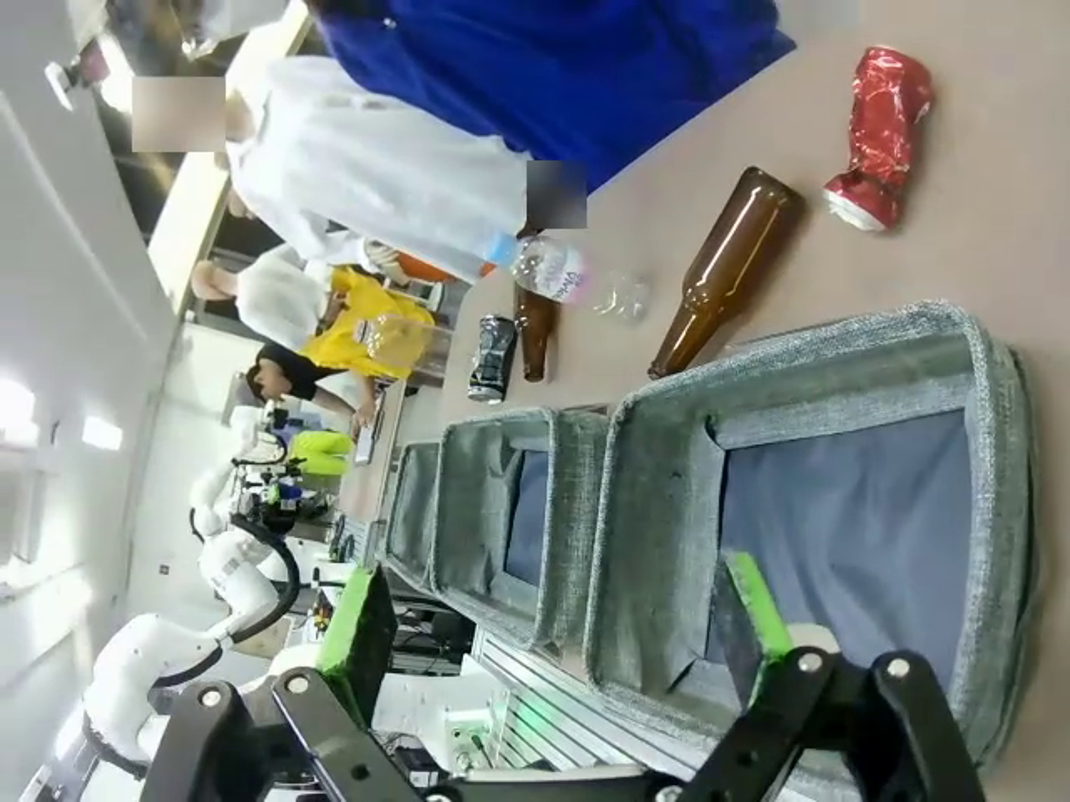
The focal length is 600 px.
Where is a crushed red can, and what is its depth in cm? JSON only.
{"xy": [876, 109], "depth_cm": 31.5}
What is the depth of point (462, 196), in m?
1.22
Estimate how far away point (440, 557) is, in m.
0.75
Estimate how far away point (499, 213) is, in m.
1.25
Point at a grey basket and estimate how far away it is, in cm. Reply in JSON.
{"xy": [988, 433], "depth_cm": 18.8}
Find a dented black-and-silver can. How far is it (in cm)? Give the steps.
Pixel: (492, 358)
Edge pixels: (485, 401), (501, 319)
Apparent span = √((501 - 485)² + (401 - 319)²) = 84 px
True span ≈ 12.8 cm
Distance = focal length × true span / apparent span = 600 × 12.8 / 84 = 91.4 cm
